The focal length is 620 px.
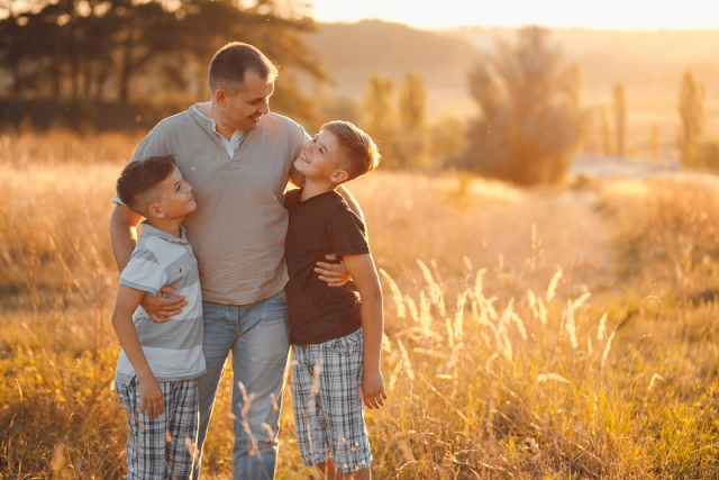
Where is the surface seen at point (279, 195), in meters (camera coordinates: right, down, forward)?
(-0.35, -0.20, 2.73)

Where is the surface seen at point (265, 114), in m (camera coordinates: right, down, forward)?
(-0.40, -0.53, 2.63)

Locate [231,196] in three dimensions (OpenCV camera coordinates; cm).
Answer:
(-53, -18, 261)

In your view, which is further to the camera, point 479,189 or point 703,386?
point 479,189

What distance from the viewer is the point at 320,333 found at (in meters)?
2.59

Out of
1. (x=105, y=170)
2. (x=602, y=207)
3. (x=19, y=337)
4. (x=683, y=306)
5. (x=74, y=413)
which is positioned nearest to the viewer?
(x=74, y=413)

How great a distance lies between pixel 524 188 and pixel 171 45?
63.3ft

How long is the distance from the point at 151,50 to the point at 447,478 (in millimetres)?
25704

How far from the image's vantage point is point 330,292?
260 cm

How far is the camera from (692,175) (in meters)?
10.3

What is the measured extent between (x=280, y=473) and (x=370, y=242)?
5483 mm

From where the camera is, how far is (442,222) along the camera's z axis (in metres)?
10.8

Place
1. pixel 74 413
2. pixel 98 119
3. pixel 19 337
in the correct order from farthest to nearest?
1. pixel 98 119
2. pixel 19 337
3. pixel 74 413

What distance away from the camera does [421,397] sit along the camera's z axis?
3.27 m

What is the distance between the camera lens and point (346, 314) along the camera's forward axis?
261 centimetres

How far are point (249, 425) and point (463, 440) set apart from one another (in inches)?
44.3

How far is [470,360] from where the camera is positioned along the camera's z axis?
3.51 metres

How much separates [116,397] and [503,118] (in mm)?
33440

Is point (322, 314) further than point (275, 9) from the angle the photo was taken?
No

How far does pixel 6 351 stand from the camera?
184 inches

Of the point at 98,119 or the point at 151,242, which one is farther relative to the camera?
the point at 98,119

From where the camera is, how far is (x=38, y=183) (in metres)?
8.38

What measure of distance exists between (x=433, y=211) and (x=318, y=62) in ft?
55.6
